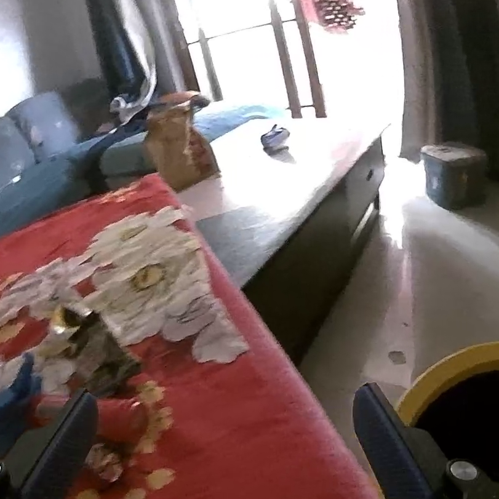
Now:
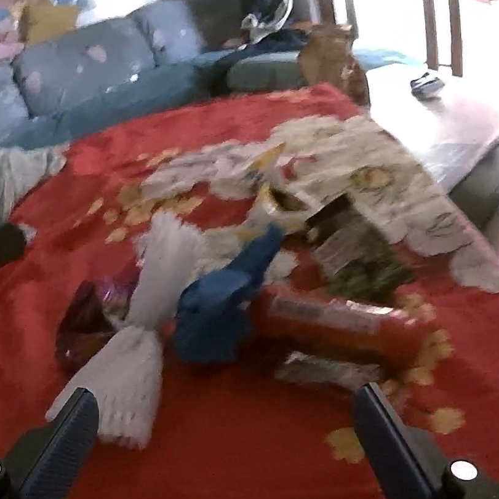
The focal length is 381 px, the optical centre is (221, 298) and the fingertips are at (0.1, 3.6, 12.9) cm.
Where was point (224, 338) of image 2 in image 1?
[4, 437]
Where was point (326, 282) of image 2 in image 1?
[84, 383]
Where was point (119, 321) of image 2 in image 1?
out of view
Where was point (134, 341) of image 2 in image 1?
out of view
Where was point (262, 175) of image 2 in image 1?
[58, 297]
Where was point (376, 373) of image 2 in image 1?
[101, 449]
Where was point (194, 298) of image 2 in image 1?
out of view
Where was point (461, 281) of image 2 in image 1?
[199, 358]
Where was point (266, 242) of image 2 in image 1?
[23, 368]
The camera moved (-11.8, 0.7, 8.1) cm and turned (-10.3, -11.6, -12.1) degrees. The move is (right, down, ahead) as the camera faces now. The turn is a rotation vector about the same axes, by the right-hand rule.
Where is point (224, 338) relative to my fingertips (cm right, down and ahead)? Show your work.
In image 1: (4, 437)
Lens distortion: too large to triangulate
Depth by eye ≈ 18.7 cm
Right of the camera = (x - centre x) * depth / focal length = (224 - 221) * 18.7 / 381 = 0.1 cm
Down from the camera = (y - centre y) * depth / focal length = (338 - 298) * 18.7 / 381 = 2.0 cm
From the fingertips = (right, down, depth) - fingertips = (0.1, 2.0, 18.7) - (0.1, 3.6, 12.9) = (0.0, -1.6, 5.8) cm
Would closing now pinch that exact spot? no
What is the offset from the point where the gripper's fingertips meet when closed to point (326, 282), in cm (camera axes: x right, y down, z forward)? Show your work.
In image 1: (84, 383)
Lens distortion: too large to triangulate
Depth by eye ≈ 23.3 cm
Right of the camera ≈ 6.6 cm
Down from the camera ≈ -1.0 cm
From the fingertips = (right, down, depth) - fingertips = (6.6, -1.0, 23.3) - (0.1, 3.6, 12.9) = (6.5, -4.6, 10.4) cm
Would closing now pinch that exact spot? no
